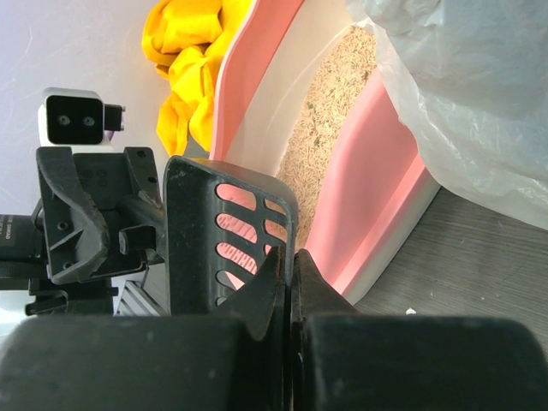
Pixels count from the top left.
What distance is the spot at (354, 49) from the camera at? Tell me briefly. About 447 mm.
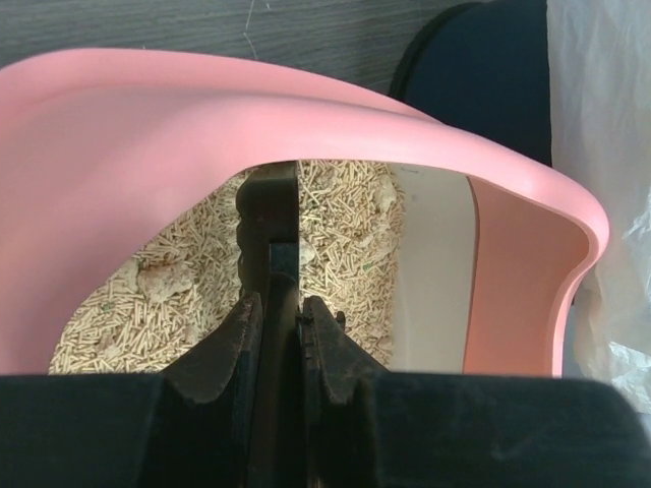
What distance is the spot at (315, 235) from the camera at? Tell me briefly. About 269 mm.
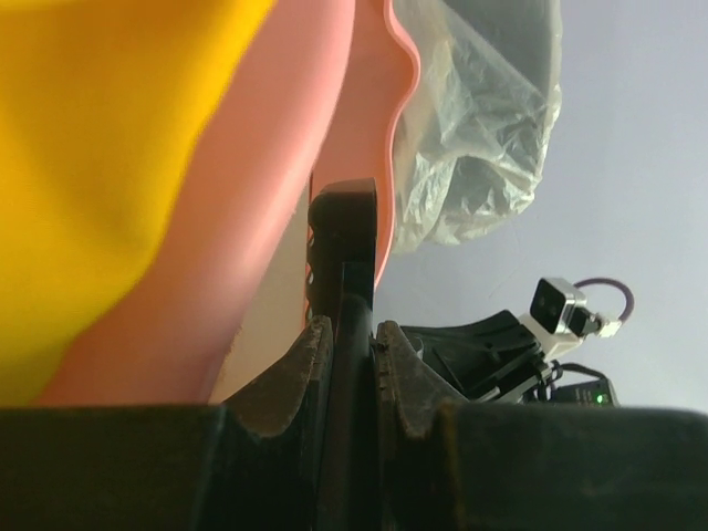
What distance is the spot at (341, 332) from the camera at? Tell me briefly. About 135 mm.
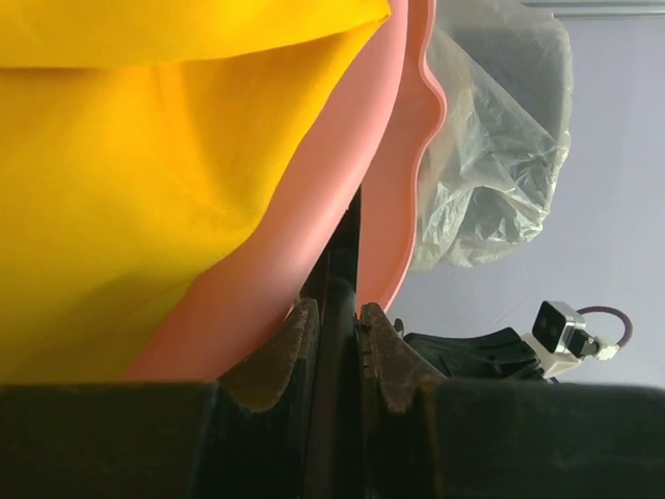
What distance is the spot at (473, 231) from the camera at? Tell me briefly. About 425 mm.
